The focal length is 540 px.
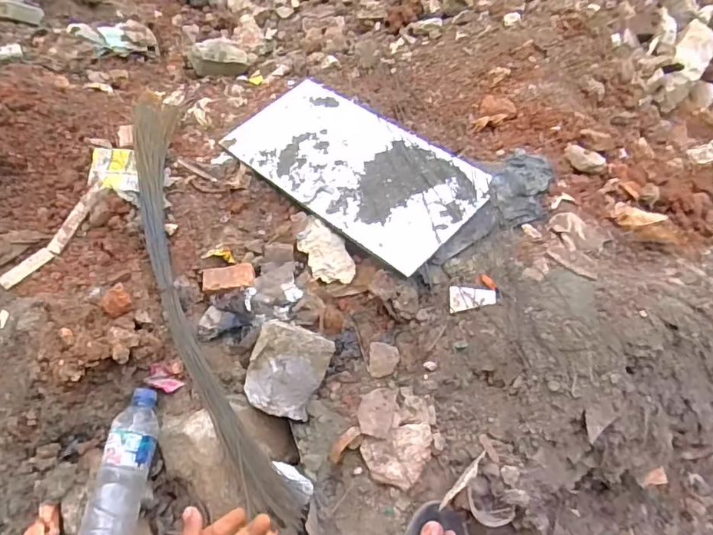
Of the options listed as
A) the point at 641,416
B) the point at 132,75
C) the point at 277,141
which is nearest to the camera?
the point at 641,416

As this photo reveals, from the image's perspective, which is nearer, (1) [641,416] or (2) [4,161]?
(1) [641,416]

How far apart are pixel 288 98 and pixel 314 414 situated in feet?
2.227

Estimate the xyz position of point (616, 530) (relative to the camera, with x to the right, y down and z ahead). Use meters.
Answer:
(0.429, 0.436, 0.920)

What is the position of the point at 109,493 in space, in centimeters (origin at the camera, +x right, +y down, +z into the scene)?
(-32.2, 29.4, 68.3)

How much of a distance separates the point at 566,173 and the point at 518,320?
0.359 metres

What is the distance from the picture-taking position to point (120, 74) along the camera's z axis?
1288mm

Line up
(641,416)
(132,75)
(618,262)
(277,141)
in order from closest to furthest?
(641,416) → (618,262) → (277,141) → (132,75)

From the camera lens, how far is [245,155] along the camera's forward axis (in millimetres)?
1041

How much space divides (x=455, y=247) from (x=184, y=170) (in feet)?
1.753

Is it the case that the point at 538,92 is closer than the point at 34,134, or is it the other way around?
the point at 34,134

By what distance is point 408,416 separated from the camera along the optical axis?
0.814 m

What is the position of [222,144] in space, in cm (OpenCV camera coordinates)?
(-27.6, -25.1, 108.4)

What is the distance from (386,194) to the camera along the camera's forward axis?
36.89 inches

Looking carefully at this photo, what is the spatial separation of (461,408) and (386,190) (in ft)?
1.257

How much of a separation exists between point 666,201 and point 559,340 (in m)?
0.474

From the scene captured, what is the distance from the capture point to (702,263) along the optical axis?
1082 mm

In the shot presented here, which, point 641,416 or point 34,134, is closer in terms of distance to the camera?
point 641,416

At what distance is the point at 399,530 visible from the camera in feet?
2.570

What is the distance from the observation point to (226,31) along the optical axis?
162.2 cm

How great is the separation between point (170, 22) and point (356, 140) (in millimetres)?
993

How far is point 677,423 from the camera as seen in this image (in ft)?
2.675

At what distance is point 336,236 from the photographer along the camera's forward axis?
93.1cm
